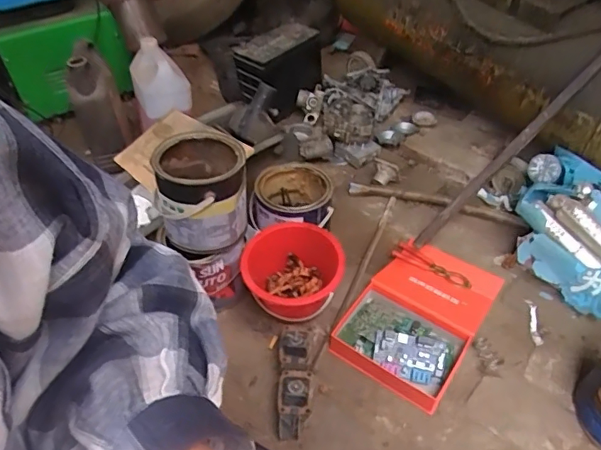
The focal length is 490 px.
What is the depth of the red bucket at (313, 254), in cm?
94.0
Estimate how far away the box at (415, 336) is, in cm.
94.8
